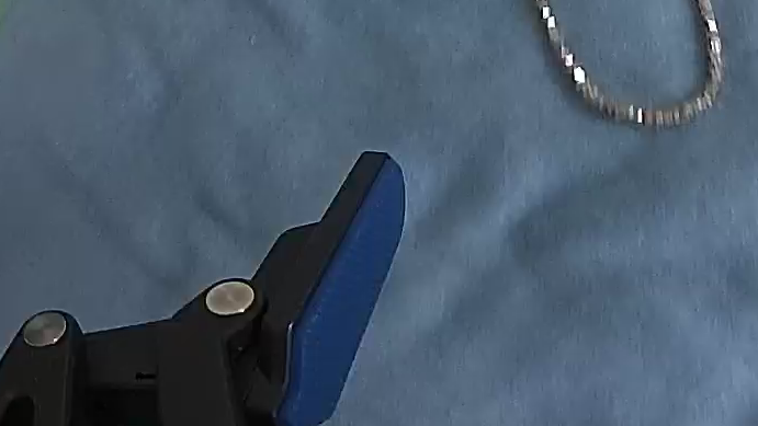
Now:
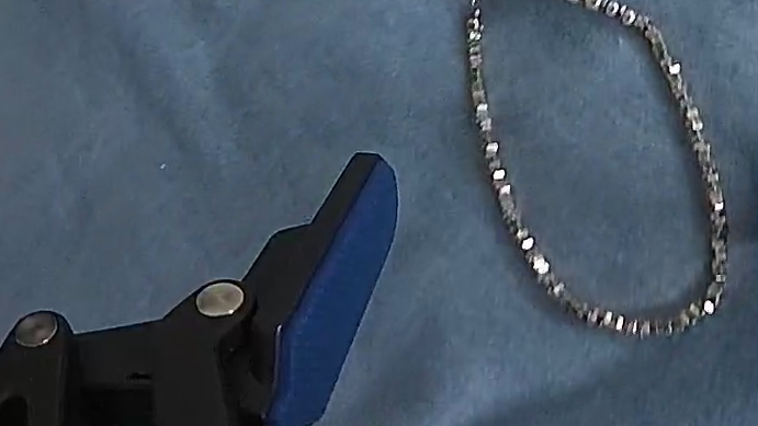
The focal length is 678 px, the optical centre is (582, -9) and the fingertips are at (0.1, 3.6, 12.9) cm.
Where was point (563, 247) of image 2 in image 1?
[596, 62]
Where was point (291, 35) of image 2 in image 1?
out of view
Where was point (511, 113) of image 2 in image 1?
out of view
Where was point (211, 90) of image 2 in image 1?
out of view
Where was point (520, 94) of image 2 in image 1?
out of view
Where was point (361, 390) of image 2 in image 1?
[431, 198]
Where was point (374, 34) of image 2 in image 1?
out of view
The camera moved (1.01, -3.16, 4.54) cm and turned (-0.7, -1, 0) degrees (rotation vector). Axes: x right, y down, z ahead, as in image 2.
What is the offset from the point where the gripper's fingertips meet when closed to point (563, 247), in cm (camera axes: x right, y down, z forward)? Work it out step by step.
In image 1: (596, 62)
Lens distortion: small
Without the rotation = (596, 62) rotated by (0.7, 1, 0) degrees = (608, 54)
Shift in y = 54 - 247 = -193 px
Pixels from centre = 54 - (-9) = 63 px
Depth = (focal length · move down - pixels from centre · move ahead) / shift = (678 · (-3.16) - 63 · 4.54) / (-193) = (-2142.48 - 286.02) / (-193) = -2428.5 / (-193) = 12.6 cm
Right of the camera ≈ -0.4 cm
Down from the camera ≈ 5.0 cm
Offset = (right, down, depth) - fingertips = (-0.4, 5.0, 12.6) - (0.1, 3.6, 12.9) = (-0.5, 1.4, -0.3) cm
Would the fingertips close on that exact spot? maybe
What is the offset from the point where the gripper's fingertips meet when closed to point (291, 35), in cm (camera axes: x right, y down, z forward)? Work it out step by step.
In image 1: out of view, so can't triangulate
Estimated depth ≈ 15.2 cm
Right of the camera ≈ -7.0 cm
Down from the camera ≈ 1.1 cm
Offset = (right, down, depth) - fingertips = (-7.0, 1.1, 15.2) - (0.1, 3.6, 12.9) = (-7.1, -2.5, 2.3) cm
Would the fingertips close on that exact spot? no
